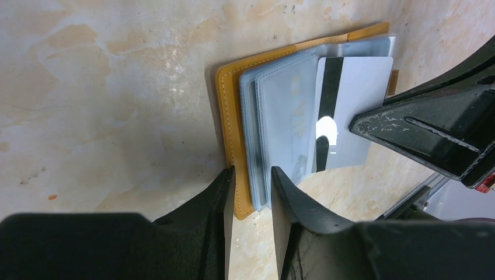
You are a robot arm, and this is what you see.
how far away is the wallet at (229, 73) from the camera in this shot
12.3 cm
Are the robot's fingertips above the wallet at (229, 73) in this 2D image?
No
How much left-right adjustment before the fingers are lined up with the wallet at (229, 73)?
Left by 1.1 cm
